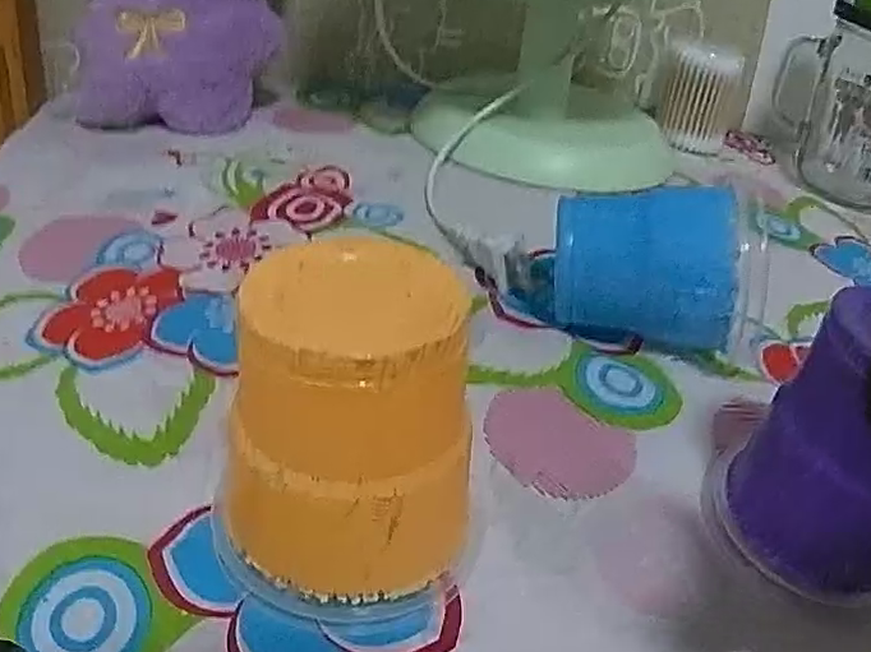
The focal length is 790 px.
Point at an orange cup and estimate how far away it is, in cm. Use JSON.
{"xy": [348, 479], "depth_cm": 17.7}
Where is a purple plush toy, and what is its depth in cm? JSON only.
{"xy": [176, 35], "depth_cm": 42.5}
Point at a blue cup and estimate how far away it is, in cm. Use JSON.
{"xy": [653, 266], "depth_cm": 27.1}
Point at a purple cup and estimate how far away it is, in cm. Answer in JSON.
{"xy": [823, 502], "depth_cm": 19.3}
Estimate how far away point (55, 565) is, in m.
0.210
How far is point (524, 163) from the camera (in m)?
0.426
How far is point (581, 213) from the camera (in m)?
0.283
